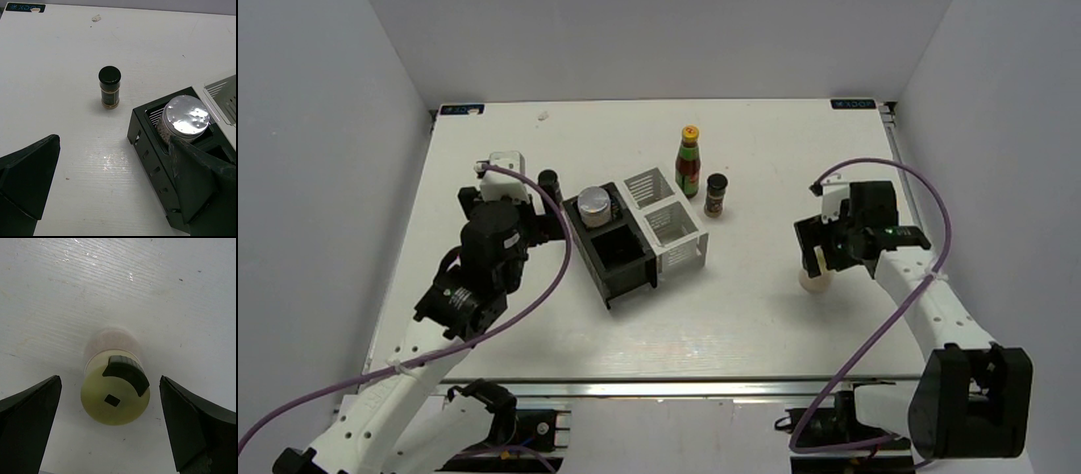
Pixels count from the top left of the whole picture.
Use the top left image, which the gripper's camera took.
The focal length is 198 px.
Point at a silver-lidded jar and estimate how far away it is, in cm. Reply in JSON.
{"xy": [186, 115], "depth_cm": 24.9}
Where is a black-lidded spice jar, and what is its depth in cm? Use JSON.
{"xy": [109, 87], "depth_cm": 36.1}
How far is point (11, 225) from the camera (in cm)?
8.6
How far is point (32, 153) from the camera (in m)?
0.106
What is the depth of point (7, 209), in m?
0.084
